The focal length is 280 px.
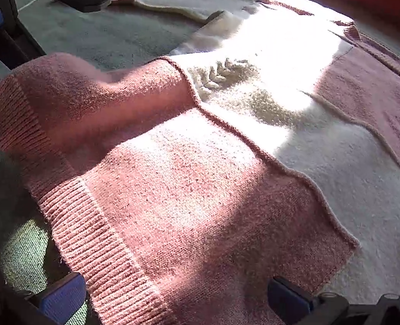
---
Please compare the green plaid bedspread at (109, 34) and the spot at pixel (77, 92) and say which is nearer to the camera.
The spot at pixel (77, 92), it seems.
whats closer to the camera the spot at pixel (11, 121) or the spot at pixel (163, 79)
The closer one is the spot at pixel (11, 121).
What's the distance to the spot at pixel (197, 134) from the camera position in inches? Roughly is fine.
Roughly 10 inches from the viewpoint.
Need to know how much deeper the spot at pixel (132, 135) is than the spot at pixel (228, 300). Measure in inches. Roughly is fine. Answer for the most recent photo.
The gap is 3 inches.
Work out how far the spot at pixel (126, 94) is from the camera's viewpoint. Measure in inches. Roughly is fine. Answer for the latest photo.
9 inches, roughly.
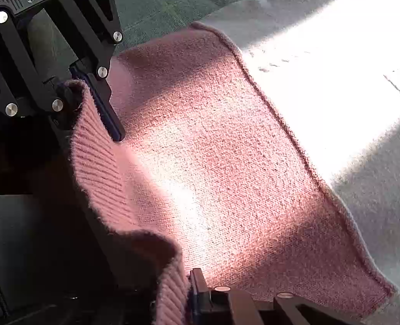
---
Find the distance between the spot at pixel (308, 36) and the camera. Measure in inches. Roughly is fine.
Around 9 inches.
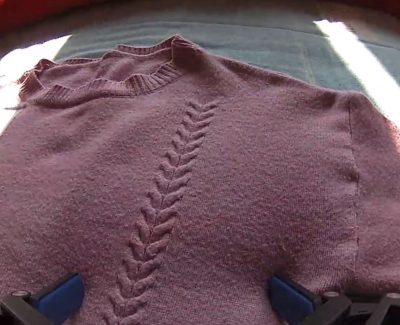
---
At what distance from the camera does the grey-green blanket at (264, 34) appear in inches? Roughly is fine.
It's 13 inches away.
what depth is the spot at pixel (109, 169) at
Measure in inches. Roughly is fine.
Maybe 7 inches.
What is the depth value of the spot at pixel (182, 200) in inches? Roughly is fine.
Roughly 6 inches.
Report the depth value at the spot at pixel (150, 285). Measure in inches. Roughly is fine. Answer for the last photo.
Somewhere near 5 inches.
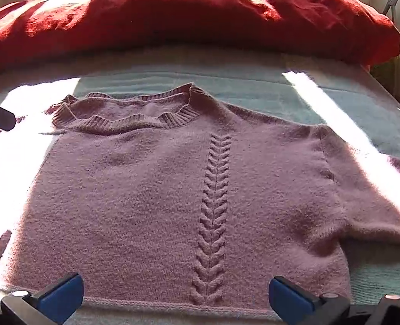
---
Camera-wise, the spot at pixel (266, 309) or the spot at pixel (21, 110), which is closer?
The nearer one is the spot at pixel (266, 309).
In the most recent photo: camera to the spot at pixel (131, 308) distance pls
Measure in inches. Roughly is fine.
It's about 6 inches away.
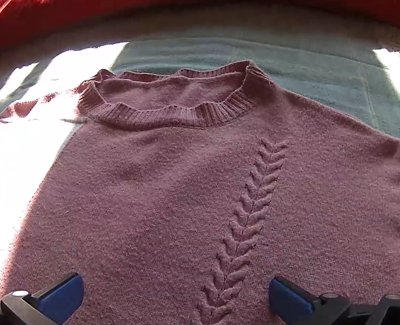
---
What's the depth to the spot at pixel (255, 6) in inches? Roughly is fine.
That's 17 inches.
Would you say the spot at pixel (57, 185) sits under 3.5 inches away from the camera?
No.
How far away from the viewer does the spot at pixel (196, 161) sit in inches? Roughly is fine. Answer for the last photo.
Estimated at 8 inches.
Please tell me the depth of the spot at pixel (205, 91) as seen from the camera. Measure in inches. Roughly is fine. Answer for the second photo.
Roughly 9 inches from the viewpoint.
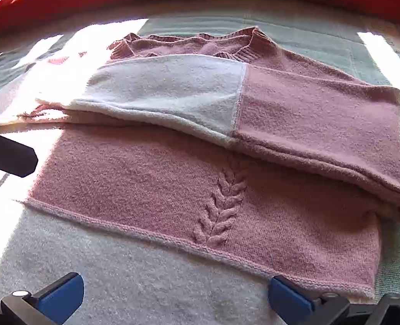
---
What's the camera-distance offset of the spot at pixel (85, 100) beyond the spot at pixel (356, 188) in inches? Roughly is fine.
3 inches farther.
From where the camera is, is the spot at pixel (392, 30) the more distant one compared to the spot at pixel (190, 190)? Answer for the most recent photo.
Yes.
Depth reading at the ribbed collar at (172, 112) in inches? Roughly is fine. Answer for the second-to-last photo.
That's 10 inches.
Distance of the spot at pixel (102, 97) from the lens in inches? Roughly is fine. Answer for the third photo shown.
I'd say 9 inches.
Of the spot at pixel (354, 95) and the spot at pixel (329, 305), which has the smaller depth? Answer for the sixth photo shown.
Going with the spot at pixel (329, 305).
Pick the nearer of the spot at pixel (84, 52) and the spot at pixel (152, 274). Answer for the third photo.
The spot at pixel (152, 274) is closer to the camera.
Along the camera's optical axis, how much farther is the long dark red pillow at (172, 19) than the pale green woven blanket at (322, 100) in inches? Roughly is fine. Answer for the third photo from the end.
Around 5 inches deeper.
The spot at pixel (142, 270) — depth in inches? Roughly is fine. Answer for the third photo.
The spot at pixel (142, 270) sits about 5 inches away.
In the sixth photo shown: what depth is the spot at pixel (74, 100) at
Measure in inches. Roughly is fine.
Estimated at 10 inches.
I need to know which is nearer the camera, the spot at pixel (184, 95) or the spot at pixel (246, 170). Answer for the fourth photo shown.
Should be the spot at pixel (246, 170).
